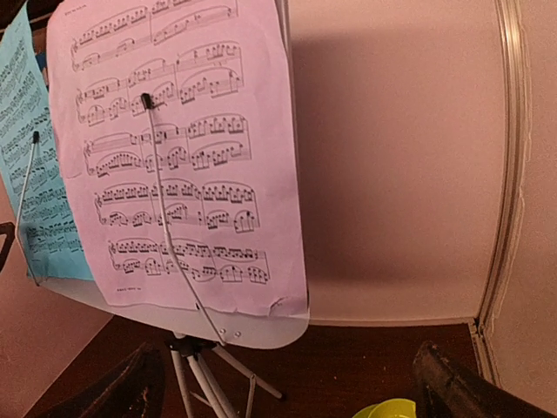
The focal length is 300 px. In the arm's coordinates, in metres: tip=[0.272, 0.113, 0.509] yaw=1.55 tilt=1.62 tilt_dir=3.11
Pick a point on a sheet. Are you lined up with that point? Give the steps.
Sheet: at (210, 60)
Where the gripper would land if it went straight down: below the image
Error right in the image ≈ -0.029 m
Error up in the image ≈ 0.124 m
Image right, in the arm's axes = (cos(yaw), sin(yaw)) = (cos(1.55), sin(1.55)) = (0.021, 1.000)
Image up, in the arm's axes = (-sin(yaw), cos(yaw)) = (-1.000, 0.021)
Move = error right × image right + error up × image up = -0.029 × (0.021, 1.000) + 0.124 × (-1.000, 0.021) = (-0.125, -0.026) m
Target = tip + move = (0.272, 0.113) + (-0.125, -0.026) = (0.147, 0.087) m
Distance to move = √((-0.125)² + (-0.026)²) = 0.128 m
Lined up (within 0.02 m)? 0.128 ≥ 0.02, so no
